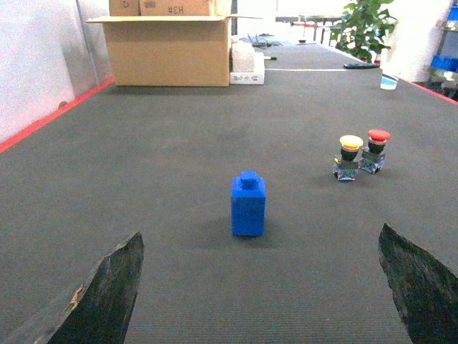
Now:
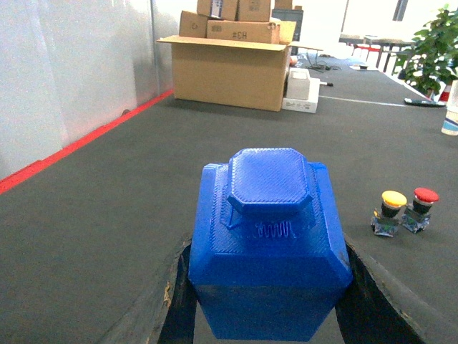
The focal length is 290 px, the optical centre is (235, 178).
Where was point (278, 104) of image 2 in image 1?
[225, 78]
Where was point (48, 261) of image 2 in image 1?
out of view
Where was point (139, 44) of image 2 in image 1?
[65, 28]
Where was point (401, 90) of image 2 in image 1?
[340, 57]
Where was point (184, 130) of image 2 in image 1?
[131, 114]
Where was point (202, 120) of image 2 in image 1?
[150, 102]
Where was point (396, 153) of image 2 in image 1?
[344, 109]
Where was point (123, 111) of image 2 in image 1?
[59, 103]
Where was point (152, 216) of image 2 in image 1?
[110, 199]
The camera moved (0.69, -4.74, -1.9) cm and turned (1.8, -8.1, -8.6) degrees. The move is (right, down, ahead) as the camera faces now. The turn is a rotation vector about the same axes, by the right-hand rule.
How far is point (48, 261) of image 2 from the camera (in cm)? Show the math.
Same point in image 1: out of view, so can't triangulate
Estimated depth ≈ 43.8 cm
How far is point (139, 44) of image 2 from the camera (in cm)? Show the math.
Same point in image 1: (65, 28)
Lens distortion: small
Without the rotation = (65, 28) rotated by (-1.8, 8.1, 8.6) degrees = (139, 29)
Disparity in y = 29 − 44 = -15 px
Pixels from centre = 29 − 178 = -149 px
Depth = (focal length × move down − pixels from centre × move ahead) ÷ disparity = (290 × (-4.74) − (-149) × (-1.9)) ÷ (-15) = (-1374.6 − 283.1) ÷ (-15) = -1657.7 ÷ (-15) = 110.5 cm
